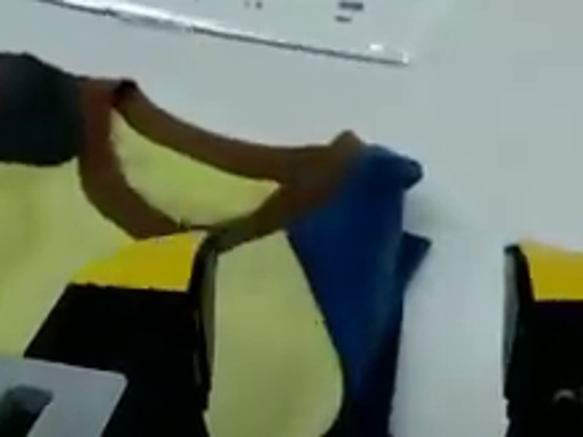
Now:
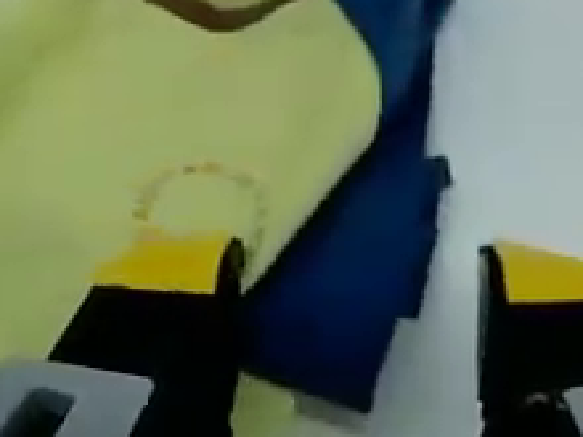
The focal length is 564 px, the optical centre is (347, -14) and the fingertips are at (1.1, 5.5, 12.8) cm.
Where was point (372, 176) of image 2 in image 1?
out of view
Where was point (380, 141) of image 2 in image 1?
[339, 422]
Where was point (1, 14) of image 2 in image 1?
out of view
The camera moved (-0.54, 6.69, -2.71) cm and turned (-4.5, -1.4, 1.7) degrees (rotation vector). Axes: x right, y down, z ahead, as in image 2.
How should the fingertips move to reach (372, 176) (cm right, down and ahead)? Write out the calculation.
In image 1: out of view, so can't triangulate
Estimated depth: about 14.8 cm
Right of the camera: about 0.7 cm
Down from the camera: about 5.2 cm
From the fingertips = (right, down, depth) - fingertips = (0.7, 5.2, 14.8) - (1.1, 5.5, 12.8) = (-0.4, -0.3, 2.0) cm
If I closed now, would that point be between the fingertips? no
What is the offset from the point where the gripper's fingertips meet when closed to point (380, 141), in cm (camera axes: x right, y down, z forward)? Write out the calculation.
In image 1: (339, 422)
Lens distortion: too large to triangulate
Estimated depth: about 15.7 cm
Right of the camera: about 0.9 cm
Down from the camera: about 4.5 cm
From the fingertips = (right, down, depth) - fingertips = (0.9, 4.5, 15.7) - (1.1, 5.5, 12.8) = (-0.2, -1.0, 2.9) cm
If I closed now, would that point be between the fingertips? no
